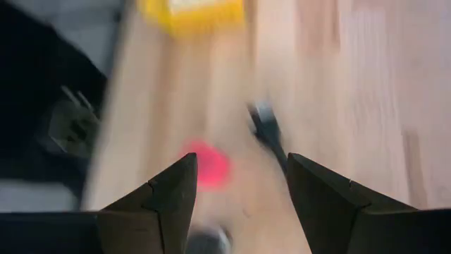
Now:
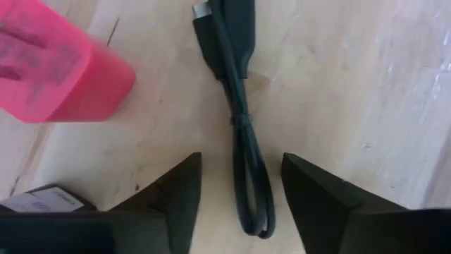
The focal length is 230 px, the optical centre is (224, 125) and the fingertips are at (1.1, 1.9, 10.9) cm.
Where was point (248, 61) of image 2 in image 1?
[280, 139]
